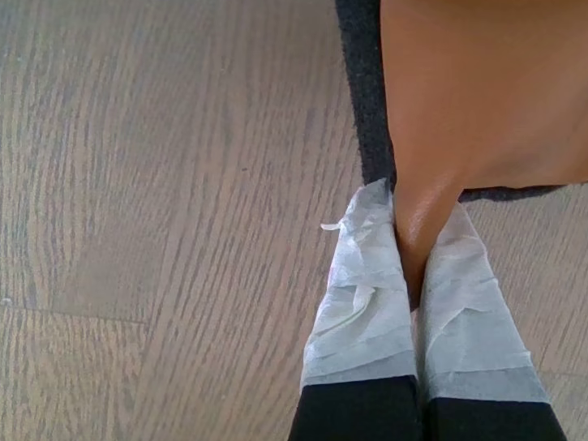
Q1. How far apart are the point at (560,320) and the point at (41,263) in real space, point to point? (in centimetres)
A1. 34.6cm

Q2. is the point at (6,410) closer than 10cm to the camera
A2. nope

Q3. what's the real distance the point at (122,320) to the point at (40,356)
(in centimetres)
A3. 5.0cm

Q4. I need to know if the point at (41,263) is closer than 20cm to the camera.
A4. nope

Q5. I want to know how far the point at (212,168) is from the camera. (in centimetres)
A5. 31.3cm

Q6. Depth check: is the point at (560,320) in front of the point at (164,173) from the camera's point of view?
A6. nope

